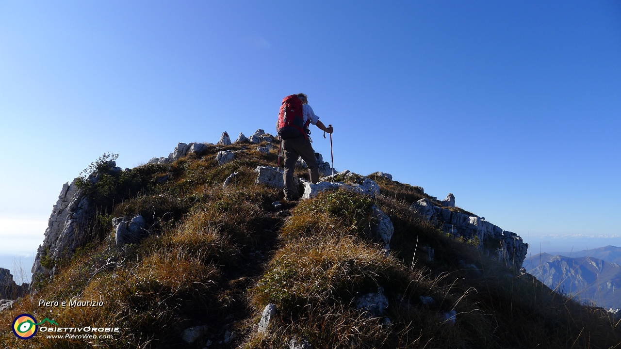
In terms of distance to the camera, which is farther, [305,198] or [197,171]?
[197,171]

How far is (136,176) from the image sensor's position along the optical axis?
14500 mm

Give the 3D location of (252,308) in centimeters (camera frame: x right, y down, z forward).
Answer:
(-100, 230, 491)

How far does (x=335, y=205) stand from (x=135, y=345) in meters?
5.46

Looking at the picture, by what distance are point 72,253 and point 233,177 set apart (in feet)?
19.8

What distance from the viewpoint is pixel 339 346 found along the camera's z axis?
12.5ft

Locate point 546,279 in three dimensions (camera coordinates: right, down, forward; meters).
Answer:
(6.55, 2.93, 7.98)

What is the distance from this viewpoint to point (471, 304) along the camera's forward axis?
5551 millimetres

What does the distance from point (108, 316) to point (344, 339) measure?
11.2 feet

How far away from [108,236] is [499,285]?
1038 centimetres

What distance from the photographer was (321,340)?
3.89 meters

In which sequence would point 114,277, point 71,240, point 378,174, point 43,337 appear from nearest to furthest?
point 43,337
point 114,277
point 71,240
point 378,174

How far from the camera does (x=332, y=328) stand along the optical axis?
4.03 meters

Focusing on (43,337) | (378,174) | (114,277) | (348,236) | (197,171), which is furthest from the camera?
(378,174)

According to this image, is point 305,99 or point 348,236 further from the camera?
point 305,99

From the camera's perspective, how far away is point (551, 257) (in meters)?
14.9

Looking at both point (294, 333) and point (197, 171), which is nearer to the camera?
point (294, 333)

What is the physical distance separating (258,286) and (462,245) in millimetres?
7005

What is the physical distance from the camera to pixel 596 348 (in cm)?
529

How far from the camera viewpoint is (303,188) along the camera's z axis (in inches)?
479

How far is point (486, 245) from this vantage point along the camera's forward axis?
16.3 m

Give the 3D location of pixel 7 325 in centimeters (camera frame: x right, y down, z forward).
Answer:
(-523, 261, 496)

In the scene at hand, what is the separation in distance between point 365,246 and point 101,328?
15.7 ft
